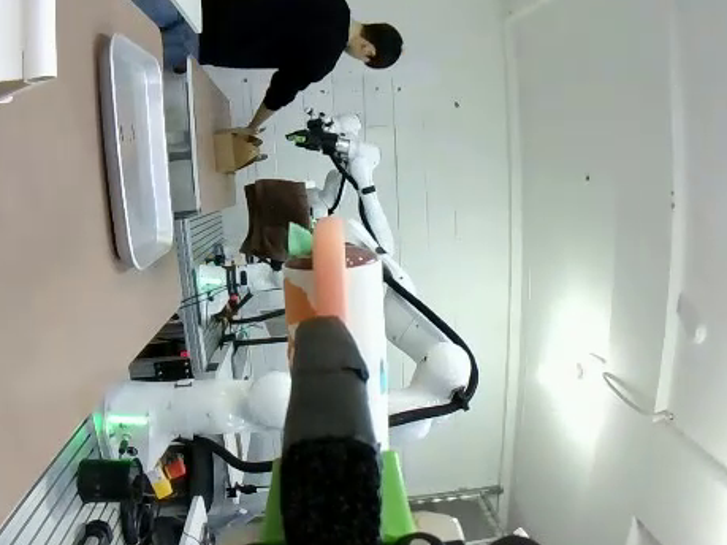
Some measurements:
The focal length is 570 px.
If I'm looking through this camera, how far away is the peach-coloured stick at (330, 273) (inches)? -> About 8.1 in.
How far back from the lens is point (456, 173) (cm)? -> Estimated at 417.9 cm.
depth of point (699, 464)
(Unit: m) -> 2.052 m.
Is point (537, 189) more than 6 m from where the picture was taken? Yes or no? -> no
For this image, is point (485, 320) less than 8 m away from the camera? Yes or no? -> yes
